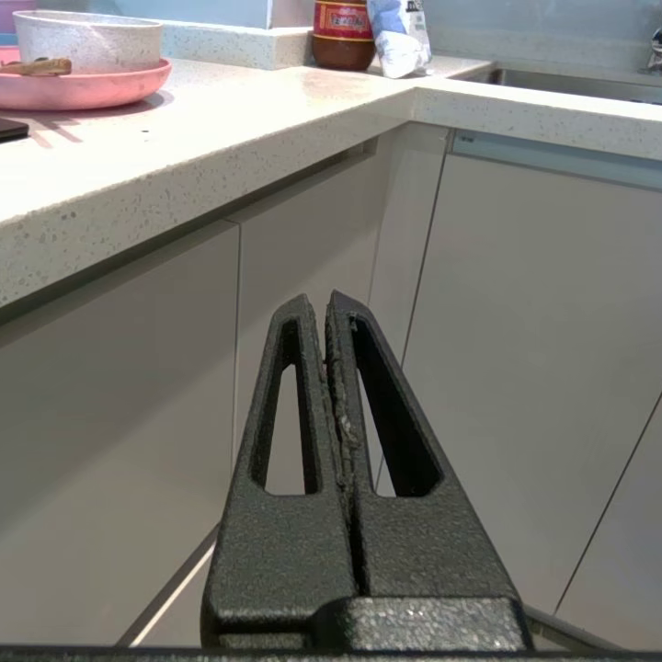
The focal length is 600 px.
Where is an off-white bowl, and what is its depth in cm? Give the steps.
Pixel: (108, 44)
Edges: (17, 38), (160, 48)
Size in the image = √((160 − 17)² + (48 − 38)²) = 143 px
Physical size ≈ 10.5 cm
Distance from the camera = focal length × physical size / size in the image = 600 × 10.5 / 143 = 44.1 cm
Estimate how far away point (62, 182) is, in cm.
31.3
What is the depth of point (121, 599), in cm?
49.6
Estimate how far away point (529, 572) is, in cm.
93.1
